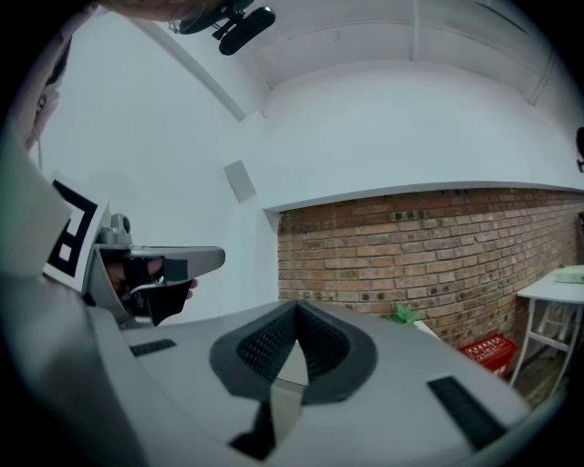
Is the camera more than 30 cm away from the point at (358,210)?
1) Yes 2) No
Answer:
1) Yes
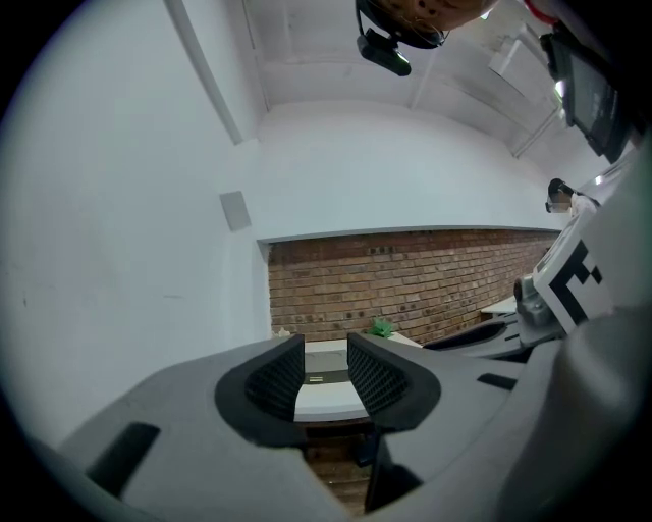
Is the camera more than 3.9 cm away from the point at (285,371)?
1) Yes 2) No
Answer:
1) Yes
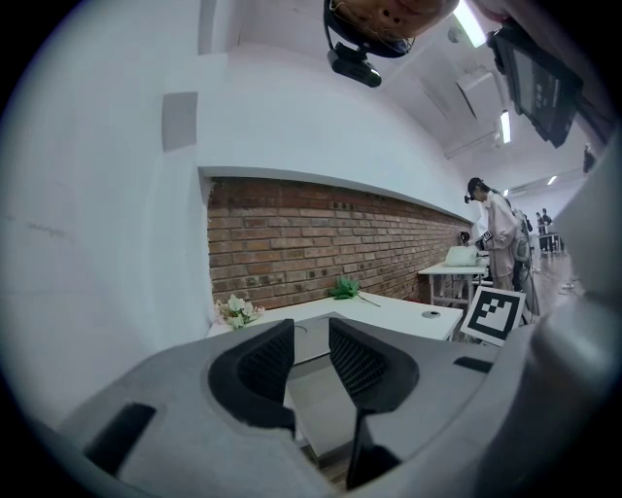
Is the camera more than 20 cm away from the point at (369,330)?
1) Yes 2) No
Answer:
2) No
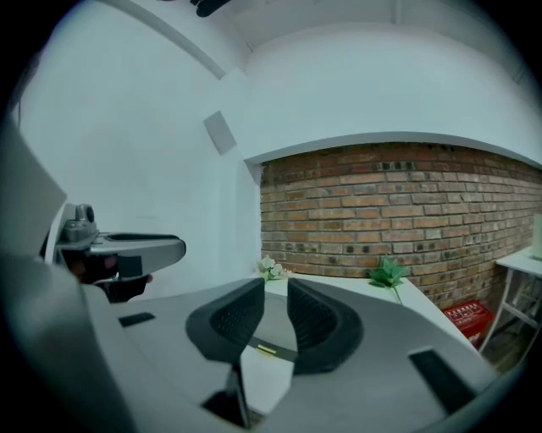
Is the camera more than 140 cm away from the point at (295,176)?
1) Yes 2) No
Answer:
2) No
